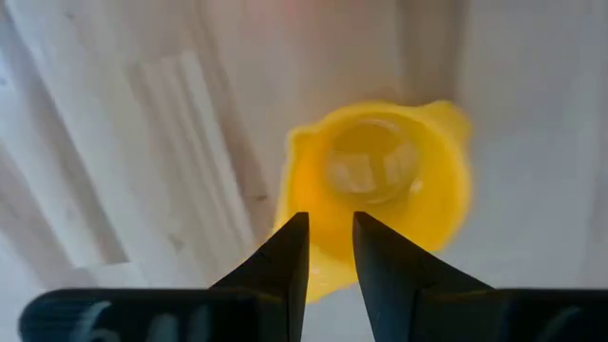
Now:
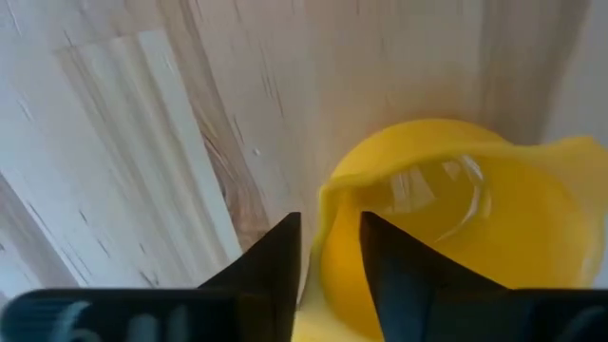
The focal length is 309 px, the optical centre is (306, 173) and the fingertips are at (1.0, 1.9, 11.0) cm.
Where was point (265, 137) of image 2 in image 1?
[262, 125]
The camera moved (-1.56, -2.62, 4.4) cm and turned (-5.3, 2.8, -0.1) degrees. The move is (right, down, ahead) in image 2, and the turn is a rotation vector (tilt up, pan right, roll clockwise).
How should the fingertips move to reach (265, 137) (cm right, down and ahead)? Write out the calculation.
Same point in image 1: (262, 125)
Lens distortion: small
With the camera's turn undone = (262, 125) rotated by (5.3, -2.8, 0.1) degrees = (246, 95)
Shift in y = 95 - 137 = -42 px
Pixels from centre = 95 - 173 = -78 px
Depth = (focal length * move down - pixels from centre * move ahead) / shift = (309 * (-2.62) - (-78) * 4.4) / (-42) = (-809.58 - (-343.2)) / (-42) = -466.38 / (-42) = 11.1 cm
Right of the camera = (x - centre x) * depth / focal length = (265 - 306) * 11.1 / 309 = -1.5 cm
Down from the camera = (y - centre y) * depth / focal length = (137 - 173) * 11.1 / 309 = -1.3 cm
Offset = (right, down, depth) - fingertips = (-1.5, -1.3, 11.1) - (1.0, 1.9, 11.0) = (-2.5, -3.2, 0.1) cm
Would closing now pinch that exact spot? no
